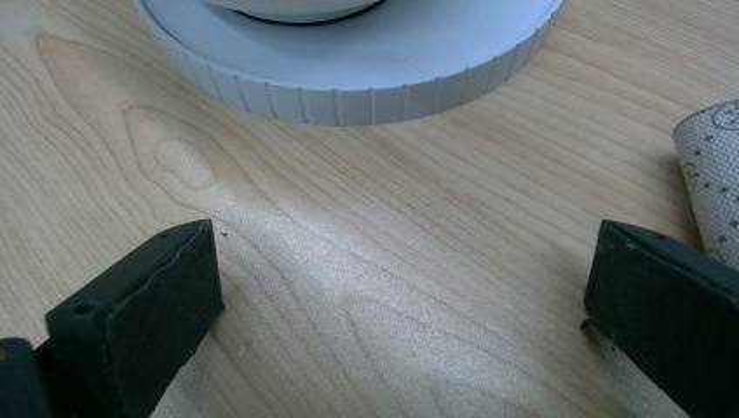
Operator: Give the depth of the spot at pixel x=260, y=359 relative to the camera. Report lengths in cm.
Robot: 8.9 centimetres.
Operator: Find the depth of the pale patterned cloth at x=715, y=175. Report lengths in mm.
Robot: 92 millimetres.
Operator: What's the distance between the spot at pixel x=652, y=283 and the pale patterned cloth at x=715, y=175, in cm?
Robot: 4.8 centimetres.
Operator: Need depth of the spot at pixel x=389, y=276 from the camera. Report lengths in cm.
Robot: 9.8 centimetres.
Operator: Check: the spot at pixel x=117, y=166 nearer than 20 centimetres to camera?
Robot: Yep.
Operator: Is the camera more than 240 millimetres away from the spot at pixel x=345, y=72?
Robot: Nope.
